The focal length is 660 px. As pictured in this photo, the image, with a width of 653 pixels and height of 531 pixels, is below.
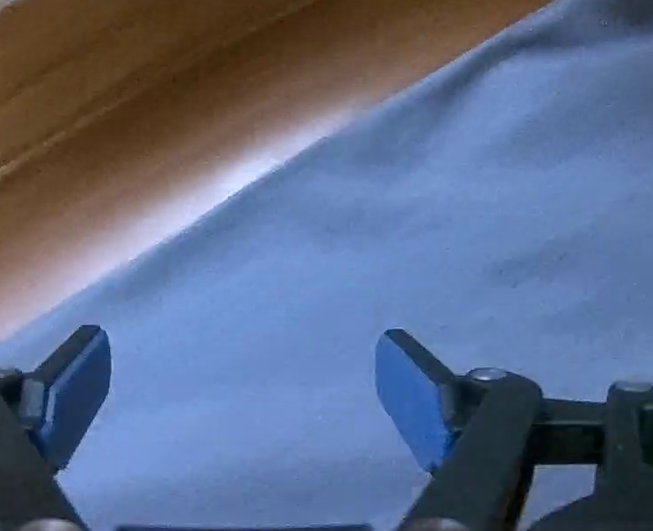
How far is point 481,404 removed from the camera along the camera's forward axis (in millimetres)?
96

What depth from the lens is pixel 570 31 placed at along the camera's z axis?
0.25 meters

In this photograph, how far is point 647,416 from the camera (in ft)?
0.30

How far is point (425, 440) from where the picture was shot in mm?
110

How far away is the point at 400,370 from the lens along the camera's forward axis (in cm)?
12.7

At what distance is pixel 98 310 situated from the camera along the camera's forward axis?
0.23m
